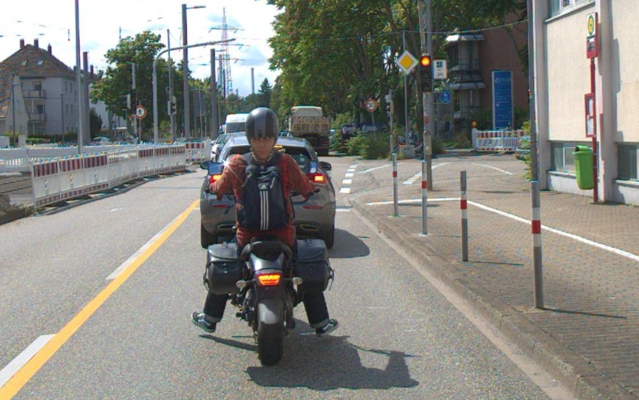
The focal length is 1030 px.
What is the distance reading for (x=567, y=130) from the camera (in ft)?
68.7

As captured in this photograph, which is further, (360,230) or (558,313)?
(360,230)

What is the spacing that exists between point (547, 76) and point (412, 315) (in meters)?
14.7

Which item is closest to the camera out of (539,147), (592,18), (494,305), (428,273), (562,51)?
(494,305)

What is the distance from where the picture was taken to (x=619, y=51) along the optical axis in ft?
58.0

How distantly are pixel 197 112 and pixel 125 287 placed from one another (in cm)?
4603

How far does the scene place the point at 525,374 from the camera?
6.65m

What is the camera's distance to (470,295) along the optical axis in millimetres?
9475

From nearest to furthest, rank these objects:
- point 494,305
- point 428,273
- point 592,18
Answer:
point 494,305, point 428,273, point 592,18

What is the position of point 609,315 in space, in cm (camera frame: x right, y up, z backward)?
(216, -82, -777)

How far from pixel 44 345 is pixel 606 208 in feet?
38.8

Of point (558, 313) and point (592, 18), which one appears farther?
point (592, 18)

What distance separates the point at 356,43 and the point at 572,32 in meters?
57.6

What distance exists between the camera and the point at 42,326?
27.0ft

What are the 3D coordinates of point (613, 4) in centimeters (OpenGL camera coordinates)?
(512, 325, -1786)

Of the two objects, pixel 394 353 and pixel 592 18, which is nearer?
pixel 394 353

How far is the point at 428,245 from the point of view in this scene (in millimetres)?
13128

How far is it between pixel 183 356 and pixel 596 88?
13605 millimetres

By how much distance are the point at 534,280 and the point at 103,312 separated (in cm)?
393

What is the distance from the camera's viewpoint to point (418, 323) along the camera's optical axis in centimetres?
832

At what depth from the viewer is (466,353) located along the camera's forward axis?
23.7 ft

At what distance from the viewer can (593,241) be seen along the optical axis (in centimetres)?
1256

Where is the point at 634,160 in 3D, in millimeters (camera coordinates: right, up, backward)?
(5529, 658, -18145)
